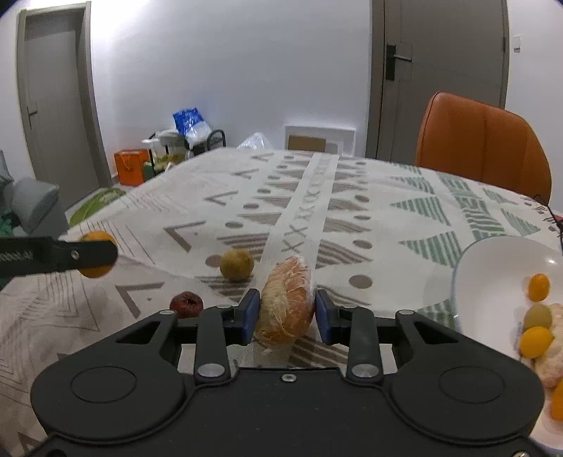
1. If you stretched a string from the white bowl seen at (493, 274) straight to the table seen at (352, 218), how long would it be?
Roughly 15.8 cm in a straight line.
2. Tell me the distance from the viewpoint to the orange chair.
55.9 cm.
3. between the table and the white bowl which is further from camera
It's the table.
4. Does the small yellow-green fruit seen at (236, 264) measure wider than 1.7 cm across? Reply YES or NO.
YES
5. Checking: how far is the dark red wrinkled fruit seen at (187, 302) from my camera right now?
16.5 cm.
